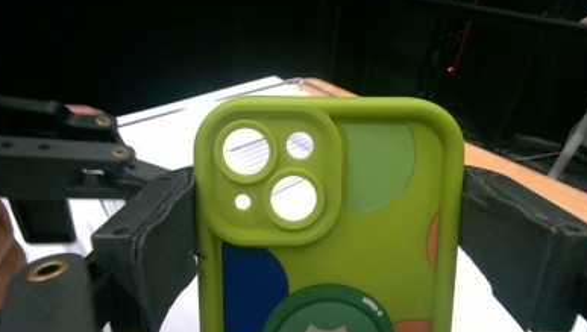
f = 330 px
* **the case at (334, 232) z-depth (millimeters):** 88
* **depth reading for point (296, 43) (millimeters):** 1306
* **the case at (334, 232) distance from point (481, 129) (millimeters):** 1839
